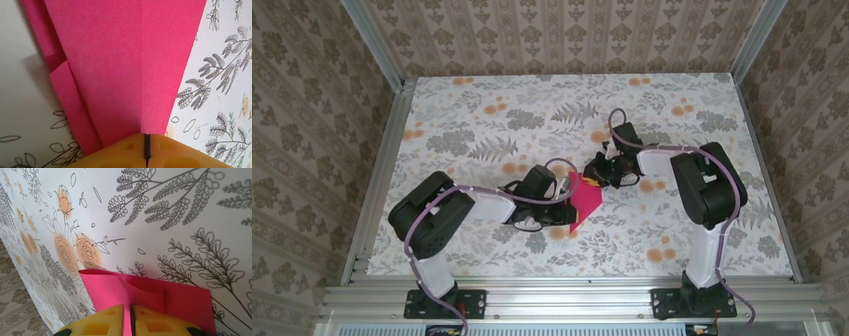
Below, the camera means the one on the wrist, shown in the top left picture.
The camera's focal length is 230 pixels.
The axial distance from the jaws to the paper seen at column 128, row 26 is 8 millimeters.
